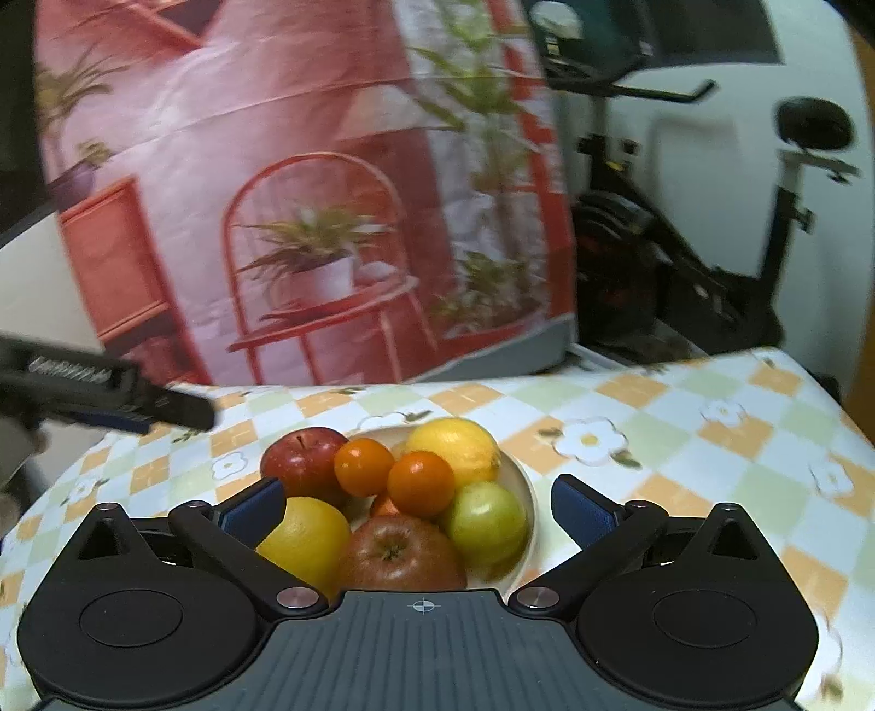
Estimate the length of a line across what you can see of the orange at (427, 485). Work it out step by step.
Real size ≈ 3.4 cm
Edge pixels: (388, 478), (454, 490)
Size in pixels = sqrt((454 - 388)^2 + (490 - 478)^2) = 67 px
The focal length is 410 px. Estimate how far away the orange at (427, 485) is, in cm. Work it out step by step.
Depth = focal length * real size / size in pixels = 410 * 3.4 / 67 = 20.8 cm
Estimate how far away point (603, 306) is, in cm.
120.1
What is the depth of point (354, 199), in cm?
83.1
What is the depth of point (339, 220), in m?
0.835
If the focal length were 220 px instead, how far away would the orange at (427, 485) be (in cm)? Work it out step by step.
Depth = focal length * real size / size in pixels = 220 * 3.4 / 67 = 11.2 cm
